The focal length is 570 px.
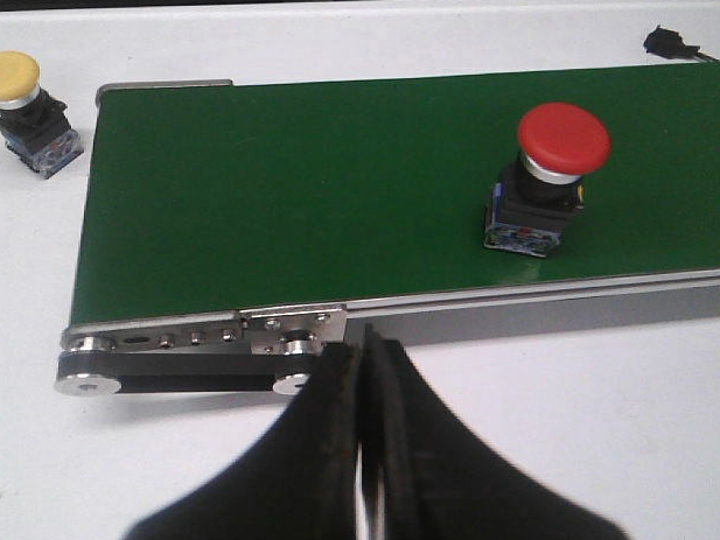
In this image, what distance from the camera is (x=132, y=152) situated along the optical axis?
1.034 ft

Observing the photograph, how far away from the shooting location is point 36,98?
1.122 ft

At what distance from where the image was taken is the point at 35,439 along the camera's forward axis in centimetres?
30.6

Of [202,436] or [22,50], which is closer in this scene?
[202,436]

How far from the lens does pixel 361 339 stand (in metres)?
0.318

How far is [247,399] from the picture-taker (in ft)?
1.061

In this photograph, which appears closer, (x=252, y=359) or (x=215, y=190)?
(x=252, y=359)

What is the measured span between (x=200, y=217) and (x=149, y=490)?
0.463 ft

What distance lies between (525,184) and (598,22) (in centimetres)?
33.1

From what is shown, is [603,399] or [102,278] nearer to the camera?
[102,278]

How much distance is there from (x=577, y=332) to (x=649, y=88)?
0.533 feet

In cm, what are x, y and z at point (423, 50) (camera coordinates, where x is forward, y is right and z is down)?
(46.8, 5.2, -18.1)

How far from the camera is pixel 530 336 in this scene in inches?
13.74

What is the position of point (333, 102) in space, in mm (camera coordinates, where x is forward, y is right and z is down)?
(342, -16, -101)

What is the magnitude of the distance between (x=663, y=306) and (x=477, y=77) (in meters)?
0.184

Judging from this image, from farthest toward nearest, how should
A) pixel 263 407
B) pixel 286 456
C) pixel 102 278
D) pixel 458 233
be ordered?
pixel 263 407 → pixel 458 233 → pixel 102 278 → pixel 286 456

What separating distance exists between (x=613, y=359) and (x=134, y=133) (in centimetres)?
30.7

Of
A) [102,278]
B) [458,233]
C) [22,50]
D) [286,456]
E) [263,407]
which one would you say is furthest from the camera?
[22,50]

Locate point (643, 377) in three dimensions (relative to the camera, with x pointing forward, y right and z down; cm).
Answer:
(34.1, 16.6, 6.3)

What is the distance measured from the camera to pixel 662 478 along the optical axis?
31.4 centimetres

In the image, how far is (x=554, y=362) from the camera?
1.123ft

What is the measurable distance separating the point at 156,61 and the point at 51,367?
248 millimetres

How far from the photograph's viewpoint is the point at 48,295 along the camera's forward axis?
0.344 meters
